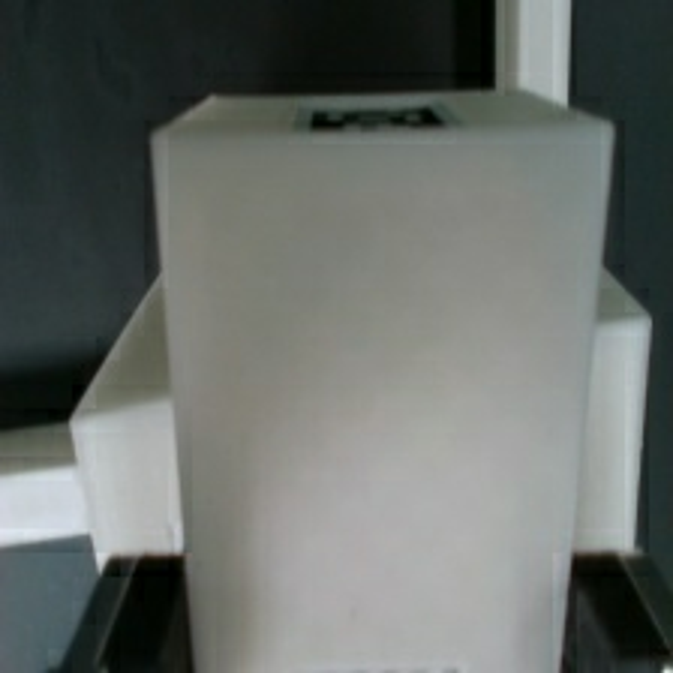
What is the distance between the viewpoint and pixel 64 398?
24.0 cm

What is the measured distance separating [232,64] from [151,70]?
1.42 inches

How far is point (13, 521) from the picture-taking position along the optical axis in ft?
0.747

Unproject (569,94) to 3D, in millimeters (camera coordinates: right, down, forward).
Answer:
(103, -60, 215)

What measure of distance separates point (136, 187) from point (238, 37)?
0.205 ft

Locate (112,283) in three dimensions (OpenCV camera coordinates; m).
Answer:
(-0.110, -0.013, 0.230)

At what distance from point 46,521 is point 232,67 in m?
0.150

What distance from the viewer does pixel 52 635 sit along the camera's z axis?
25.7cm

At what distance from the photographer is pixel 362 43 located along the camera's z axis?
0.692 feet

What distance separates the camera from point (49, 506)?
0.741 feet

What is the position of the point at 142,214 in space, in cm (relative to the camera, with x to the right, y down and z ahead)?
(-9.4, -3.1, 22.4)

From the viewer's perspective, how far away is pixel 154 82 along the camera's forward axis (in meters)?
0.213

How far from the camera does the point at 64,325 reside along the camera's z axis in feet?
0.767

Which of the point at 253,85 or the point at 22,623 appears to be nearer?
the point at 253,85

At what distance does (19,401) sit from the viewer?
9.43 inches

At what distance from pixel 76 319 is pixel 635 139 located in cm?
26.9

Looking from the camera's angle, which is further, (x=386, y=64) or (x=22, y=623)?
(x=22, y=623)

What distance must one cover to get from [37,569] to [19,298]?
0.081m

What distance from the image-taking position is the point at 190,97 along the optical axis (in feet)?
0.703

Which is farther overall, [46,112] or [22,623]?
[22,623]

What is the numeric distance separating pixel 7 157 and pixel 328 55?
0.151 m
